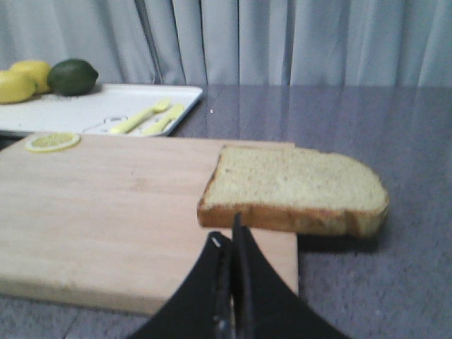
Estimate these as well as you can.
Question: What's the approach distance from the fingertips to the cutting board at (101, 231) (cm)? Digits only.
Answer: 12.7

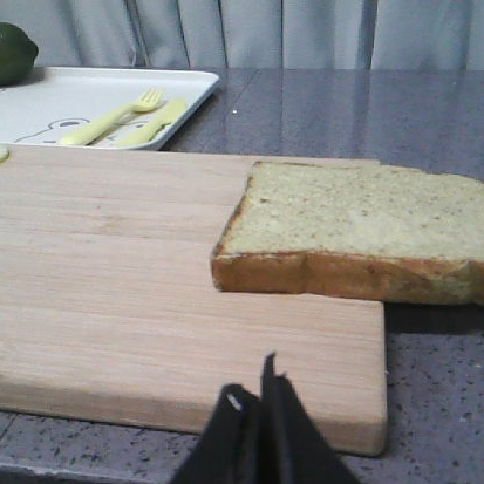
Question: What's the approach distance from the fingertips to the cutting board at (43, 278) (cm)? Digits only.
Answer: 14.9

